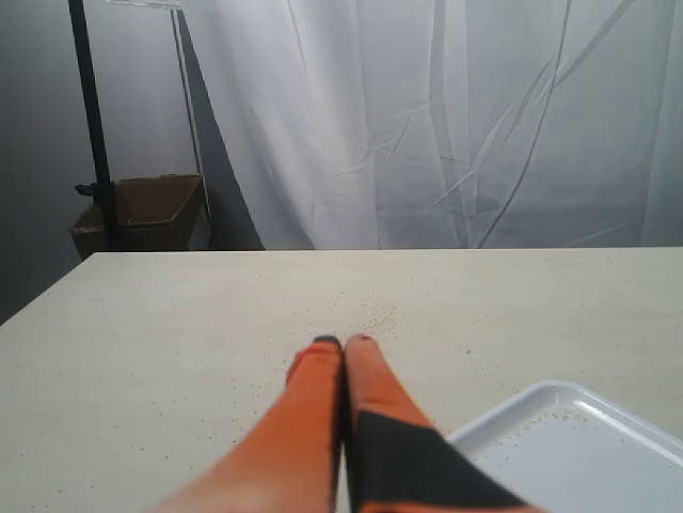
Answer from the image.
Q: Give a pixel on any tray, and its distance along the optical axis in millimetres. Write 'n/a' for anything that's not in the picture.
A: column 576, row 444, 388 mm
